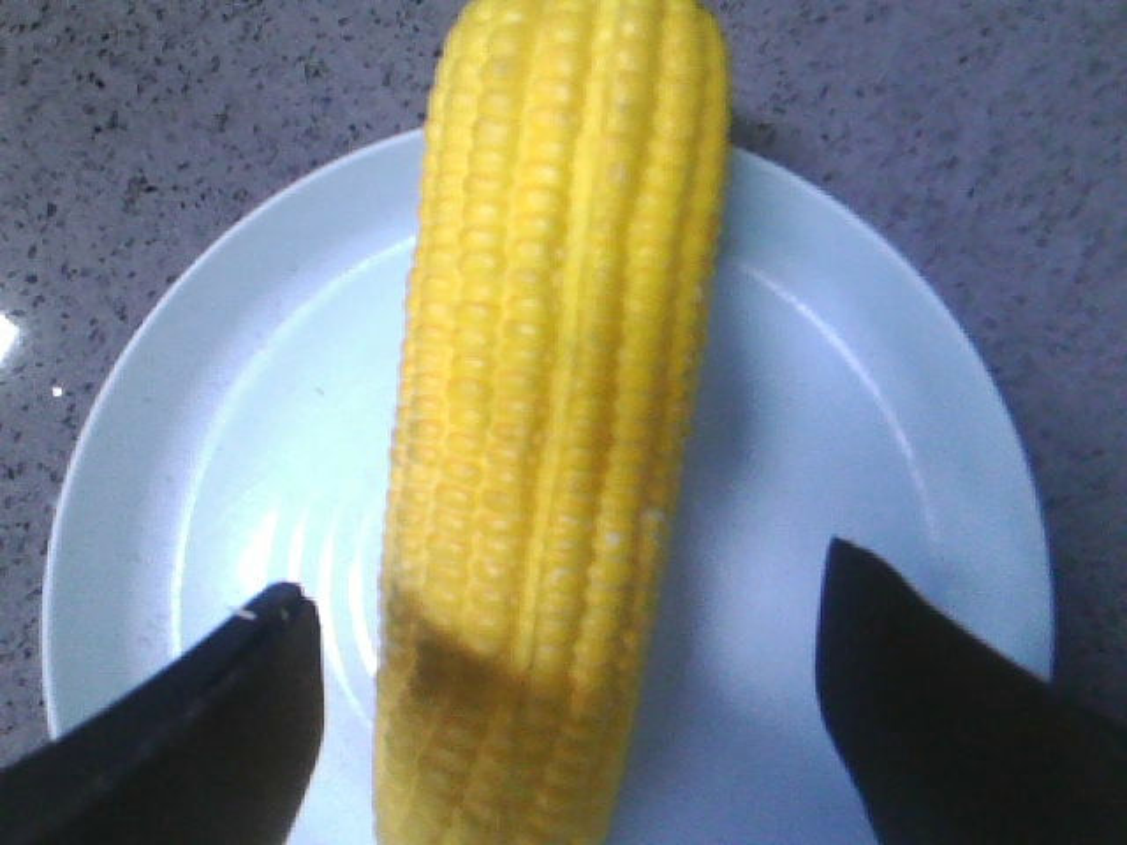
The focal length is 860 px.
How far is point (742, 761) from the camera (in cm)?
16.3
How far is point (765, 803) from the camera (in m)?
0.161
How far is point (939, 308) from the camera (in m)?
0.156
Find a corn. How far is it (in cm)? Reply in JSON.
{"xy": [576, 124], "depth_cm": 12.7}
